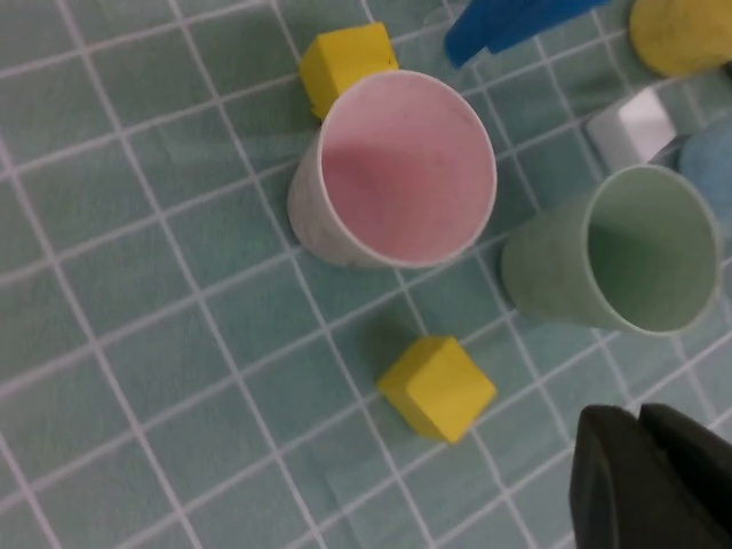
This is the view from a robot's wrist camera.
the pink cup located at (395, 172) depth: 35.7 centimeters.
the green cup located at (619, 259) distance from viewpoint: 37.1 centimeters.
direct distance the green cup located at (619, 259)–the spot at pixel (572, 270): 6.8 centimeters.
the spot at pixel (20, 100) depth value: 32.9 centimeters.
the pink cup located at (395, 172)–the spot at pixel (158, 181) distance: 11.8 centimeters.
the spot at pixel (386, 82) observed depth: 28.9 centimeters.
